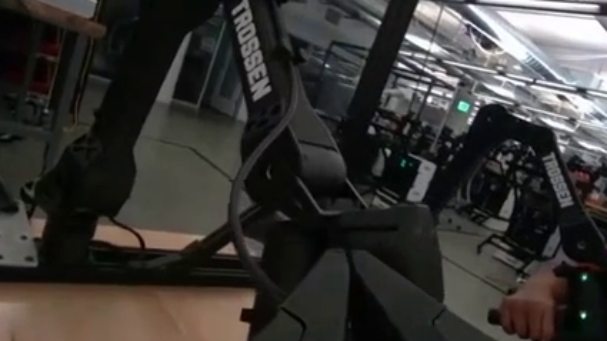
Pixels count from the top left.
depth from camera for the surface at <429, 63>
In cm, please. Approximately 537.1 cm.
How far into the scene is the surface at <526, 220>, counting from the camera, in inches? Roughly 191.0 in from the viewpoint.
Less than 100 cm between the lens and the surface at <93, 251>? Yes.
